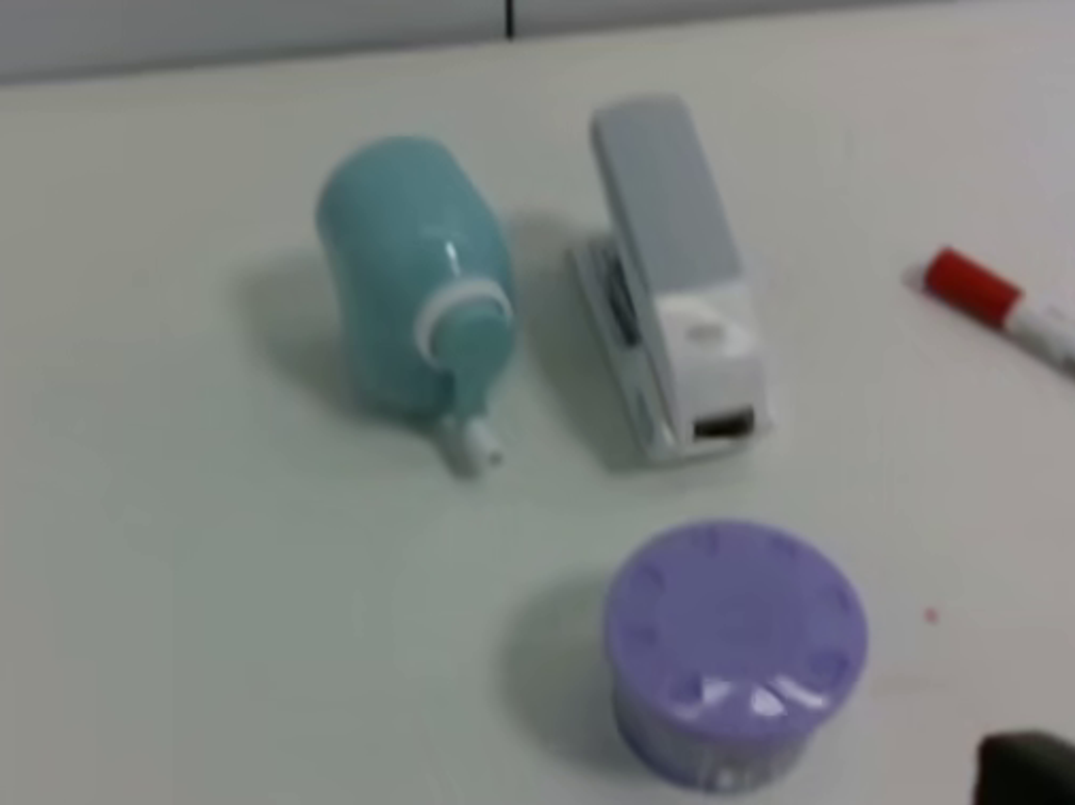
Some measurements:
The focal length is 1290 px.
Please work out how wide the teal pencil sharpener is. (in inches) roughly 2.5 in
I'm curious how long the teal pencil sharpener is. (in inches) roughly 5.0 in
Camera-to-teal pencil sharpener range in inches? roughly 17.2 in
Tell me the width of the purple round dotted-lid container in the real world. (in inches) roughly 2.8 in
What's the distance from my viewpoint to the white stapler in inches? roughly 17.7 in
Work out how far the purple round dotted-lid container is from the camera's viewpoint. (in inches) roughly 14.5 in
